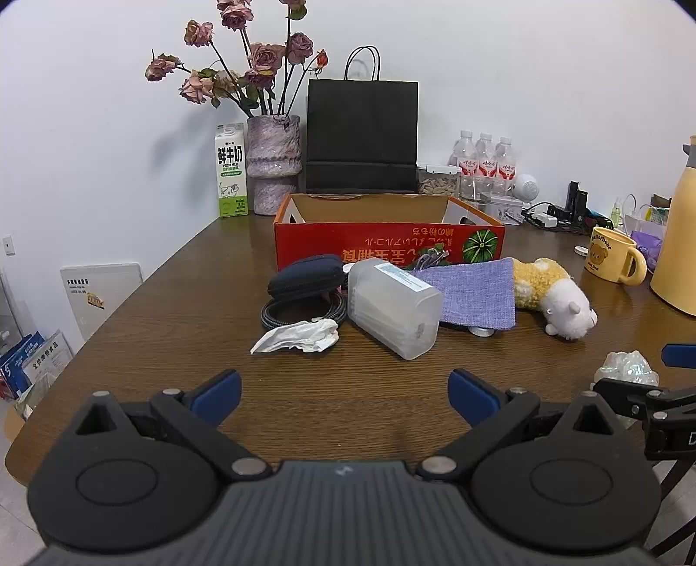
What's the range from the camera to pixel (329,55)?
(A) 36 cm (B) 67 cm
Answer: (B)
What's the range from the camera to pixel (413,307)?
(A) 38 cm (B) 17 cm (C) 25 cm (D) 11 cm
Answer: (C)
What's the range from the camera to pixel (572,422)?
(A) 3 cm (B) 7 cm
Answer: (B)
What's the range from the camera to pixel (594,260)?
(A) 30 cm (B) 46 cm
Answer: (B)
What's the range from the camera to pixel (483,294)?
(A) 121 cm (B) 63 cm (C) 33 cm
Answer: (C)
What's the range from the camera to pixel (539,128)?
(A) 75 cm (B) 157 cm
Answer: (A)
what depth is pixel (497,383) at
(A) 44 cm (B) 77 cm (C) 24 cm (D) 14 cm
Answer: (C)
